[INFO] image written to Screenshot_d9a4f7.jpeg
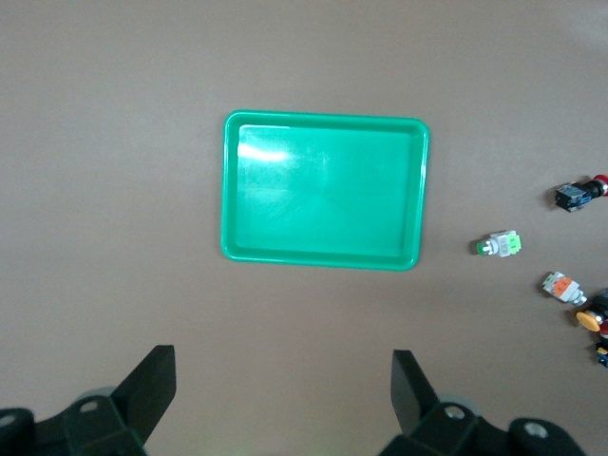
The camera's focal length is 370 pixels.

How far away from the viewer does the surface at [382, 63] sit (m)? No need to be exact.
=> 0.61 m
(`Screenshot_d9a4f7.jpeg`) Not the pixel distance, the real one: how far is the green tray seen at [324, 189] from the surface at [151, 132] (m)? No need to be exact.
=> 0.31 m
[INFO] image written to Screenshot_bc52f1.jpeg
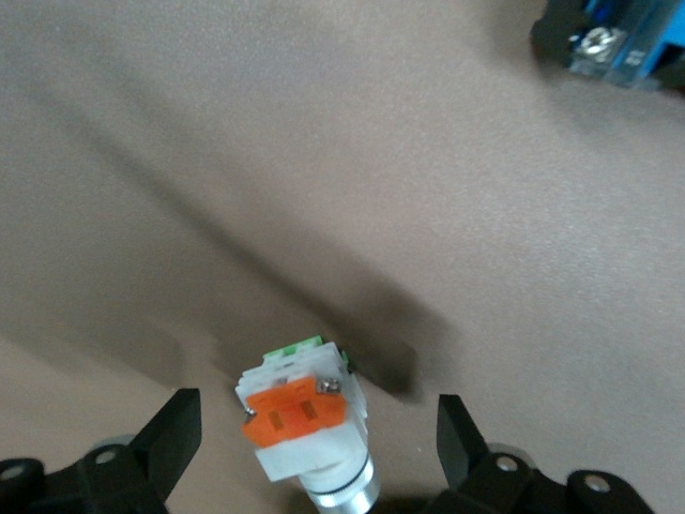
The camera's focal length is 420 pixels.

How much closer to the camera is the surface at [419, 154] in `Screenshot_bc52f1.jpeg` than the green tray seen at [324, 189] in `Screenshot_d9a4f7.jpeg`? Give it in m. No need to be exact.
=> 0.50 m
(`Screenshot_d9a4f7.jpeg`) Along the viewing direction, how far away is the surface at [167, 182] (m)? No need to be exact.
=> 0.64 m
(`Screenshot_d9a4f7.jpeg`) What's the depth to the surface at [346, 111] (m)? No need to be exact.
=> 0.62 m
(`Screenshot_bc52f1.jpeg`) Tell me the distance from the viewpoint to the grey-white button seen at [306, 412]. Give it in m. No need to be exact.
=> 0.13 m
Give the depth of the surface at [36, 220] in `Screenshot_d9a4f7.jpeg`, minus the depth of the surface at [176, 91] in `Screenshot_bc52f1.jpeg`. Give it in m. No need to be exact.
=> 0.53 m
